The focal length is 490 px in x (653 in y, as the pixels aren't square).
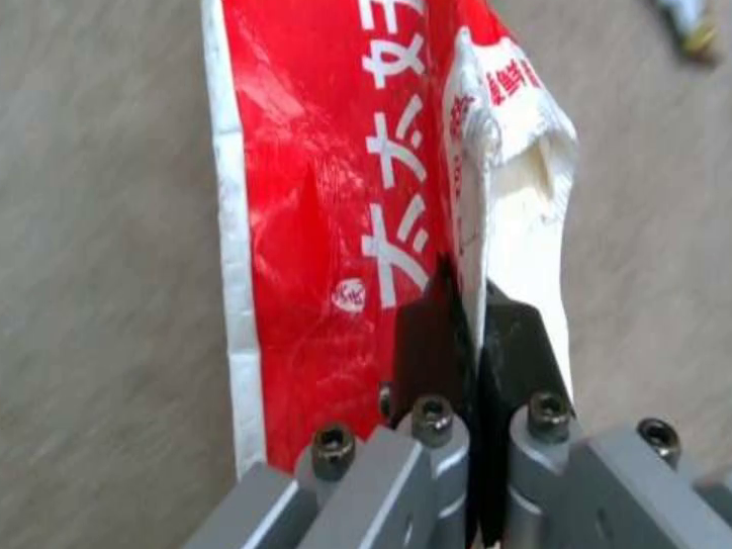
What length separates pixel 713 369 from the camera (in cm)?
25.2

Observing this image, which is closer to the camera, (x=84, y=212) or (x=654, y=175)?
(x=84, y=212)

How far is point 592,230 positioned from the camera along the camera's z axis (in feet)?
0.778

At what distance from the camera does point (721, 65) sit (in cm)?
32.1

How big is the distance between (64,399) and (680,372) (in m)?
0.267

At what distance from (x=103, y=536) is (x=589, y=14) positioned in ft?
0.958

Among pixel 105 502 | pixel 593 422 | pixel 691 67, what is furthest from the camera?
pixel 691 67

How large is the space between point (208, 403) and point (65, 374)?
0.037 m

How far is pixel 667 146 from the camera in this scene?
0.277 metres

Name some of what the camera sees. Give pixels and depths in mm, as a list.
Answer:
- wrapper (333,180): 153 mm

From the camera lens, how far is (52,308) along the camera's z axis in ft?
0.469

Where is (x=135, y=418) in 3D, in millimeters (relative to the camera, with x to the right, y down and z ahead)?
(-64, 30, 144)

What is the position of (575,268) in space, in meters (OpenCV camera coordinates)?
(0.101, -0.002, 0.227)

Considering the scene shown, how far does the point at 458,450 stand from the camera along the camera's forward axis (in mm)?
90

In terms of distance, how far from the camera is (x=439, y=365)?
10.8 centimetres

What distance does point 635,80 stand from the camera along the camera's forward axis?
0.277m

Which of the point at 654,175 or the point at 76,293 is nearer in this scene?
the point at 76,293

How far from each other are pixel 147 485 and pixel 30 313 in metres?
0.046
